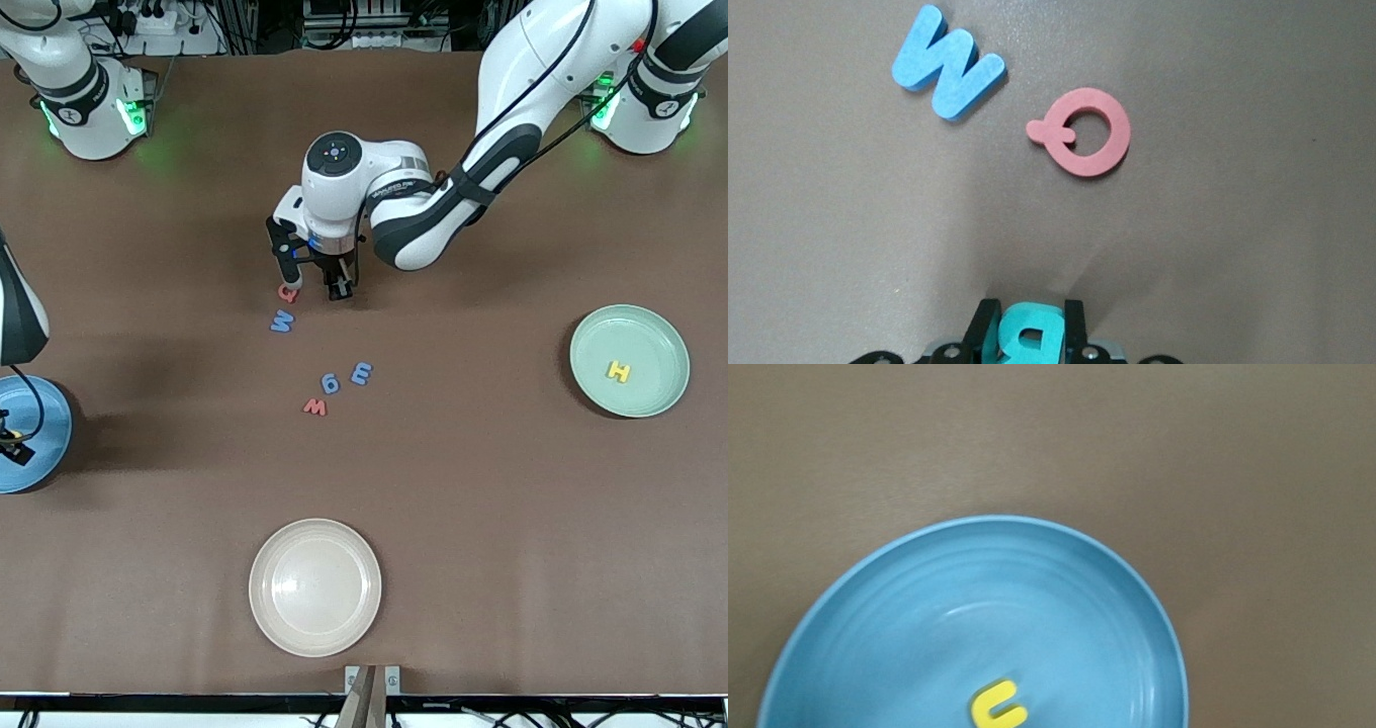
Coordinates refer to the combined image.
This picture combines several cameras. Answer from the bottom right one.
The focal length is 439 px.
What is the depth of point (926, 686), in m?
0.201
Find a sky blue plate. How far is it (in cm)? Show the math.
Location: (884, 616)
Edges: (768, 683), (1186, 683)
Size in the image = 1186 - 768 = 418 px
True size ≈ 18.9 cm
Distance = focal length × true size / size in the image = 439 × 18.9 / 418 = 19.8 cm
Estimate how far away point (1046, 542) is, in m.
0.208
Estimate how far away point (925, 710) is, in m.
0.201
